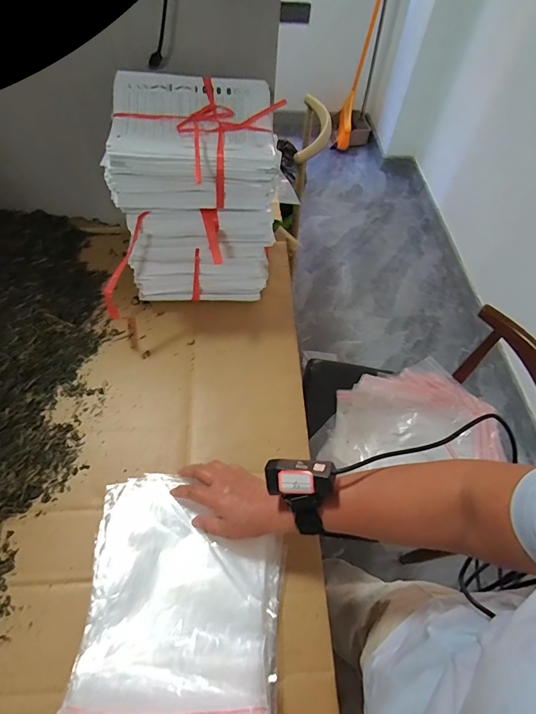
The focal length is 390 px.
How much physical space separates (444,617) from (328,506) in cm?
15.4

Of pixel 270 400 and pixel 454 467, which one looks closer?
pixel 454 467

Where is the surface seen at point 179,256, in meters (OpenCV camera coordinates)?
(-0.142, -0.161, 0.624)

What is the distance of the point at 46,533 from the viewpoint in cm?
48.9

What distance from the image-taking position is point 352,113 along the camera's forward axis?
7.500 ft

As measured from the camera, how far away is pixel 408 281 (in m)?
1.821

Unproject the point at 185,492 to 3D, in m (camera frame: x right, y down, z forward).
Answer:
(-0.099, 0.163, 0.467)

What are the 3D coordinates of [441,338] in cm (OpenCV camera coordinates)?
(73.8, -7.7, 164.7)

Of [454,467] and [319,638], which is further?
[319,638]

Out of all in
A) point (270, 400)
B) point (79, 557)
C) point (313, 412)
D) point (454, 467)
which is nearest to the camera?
point (454, 467)

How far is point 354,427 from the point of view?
0.930 metres

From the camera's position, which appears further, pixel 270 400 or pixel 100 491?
pixel 270 400

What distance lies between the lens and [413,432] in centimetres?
89.9

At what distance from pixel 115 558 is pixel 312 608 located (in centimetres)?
24.0

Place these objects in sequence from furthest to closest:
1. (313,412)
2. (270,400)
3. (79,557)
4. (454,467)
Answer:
(313,412) → (270,400) → (79,557) → (454,467)

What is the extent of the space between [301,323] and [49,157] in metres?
1.095

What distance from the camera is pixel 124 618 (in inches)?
16.64

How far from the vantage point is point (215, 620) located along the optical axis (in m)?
0.426

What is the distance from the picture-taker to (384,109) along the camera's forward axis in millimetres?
2187

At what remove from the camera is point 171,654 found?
1.320 ft

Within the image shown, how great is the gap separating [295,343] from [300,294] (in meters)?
1.088

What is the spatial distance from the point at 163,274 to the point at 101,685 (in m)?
0.526

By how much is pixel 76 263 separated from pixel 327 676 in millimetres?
744
